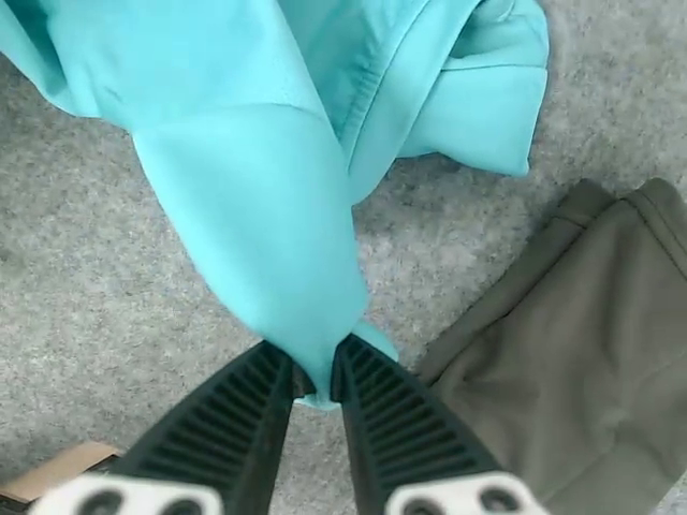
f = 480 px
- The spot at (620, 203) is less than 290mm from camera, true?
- Yes.
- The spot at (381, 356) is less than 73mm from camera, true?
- No.
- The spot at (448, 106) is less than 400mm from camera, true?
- Yes.
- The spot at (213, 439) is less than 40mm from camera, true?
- No.
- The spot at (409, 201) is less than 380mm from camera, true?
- Yes.
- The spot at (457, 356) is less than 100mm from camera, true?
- No.
